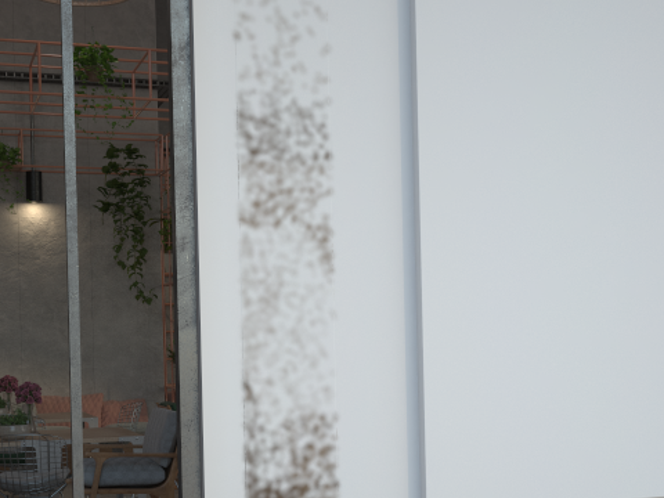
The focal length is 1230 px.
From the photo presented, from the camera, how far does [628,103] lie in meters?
5.98

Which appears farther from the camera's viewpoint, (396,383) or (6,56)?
(6,56)

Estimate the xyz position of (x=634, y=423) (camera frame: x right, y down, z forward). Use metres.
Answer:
(1.48, 0.85, 5.86)

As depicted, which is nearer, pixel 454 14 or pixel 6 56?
pixel 454 14

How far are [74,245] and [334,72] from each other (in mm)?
1474

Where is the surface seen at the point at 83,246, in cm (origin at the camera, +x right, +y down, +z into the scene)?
(-297, -1, 1504)

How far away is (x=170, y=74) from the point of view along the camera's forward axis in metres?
5.05

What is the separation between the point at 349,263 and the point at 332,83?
2.65 feet

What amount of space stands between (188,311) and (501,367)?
5.02ft

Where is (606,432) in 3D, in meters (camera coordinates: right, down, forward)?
(1.33, 0.88, 5.81)

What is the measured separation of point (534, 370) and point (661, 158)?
1.26 metres

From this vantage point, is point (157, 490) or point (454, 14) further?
point (157, 490)

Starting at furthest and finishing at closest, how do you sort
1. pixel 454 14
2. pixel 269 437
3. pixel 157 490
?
pixel 157 490, pixel 454 14, pixel 269 437

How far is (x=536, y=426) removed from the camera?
5703 millimetres

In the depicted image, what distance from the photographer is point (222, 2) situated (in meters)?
5.48

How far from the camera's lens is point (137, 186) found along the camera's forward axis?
14753 millimetres

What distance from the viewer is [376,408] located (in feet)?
18.2

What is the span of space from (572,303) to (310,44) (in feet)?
5.62

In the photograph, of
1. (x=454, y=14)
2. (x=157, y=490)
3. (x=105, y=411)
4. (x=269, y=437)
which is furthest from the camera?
(x=105, y=411)

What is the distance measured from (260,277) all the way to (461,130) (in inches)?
45.7

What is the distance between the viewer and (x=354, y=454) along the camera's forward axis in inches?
216

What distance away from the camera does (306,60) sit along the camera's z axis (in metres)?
5.57

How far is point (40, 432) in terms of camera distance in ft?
32.7
